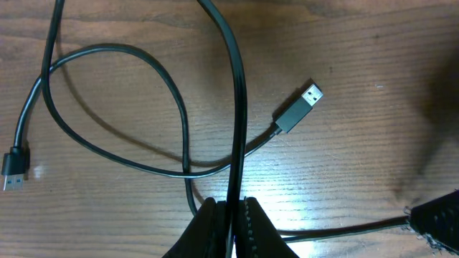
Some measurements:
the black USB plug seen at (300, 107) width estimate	0.5 in
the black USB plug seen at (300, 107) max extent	1.6 in
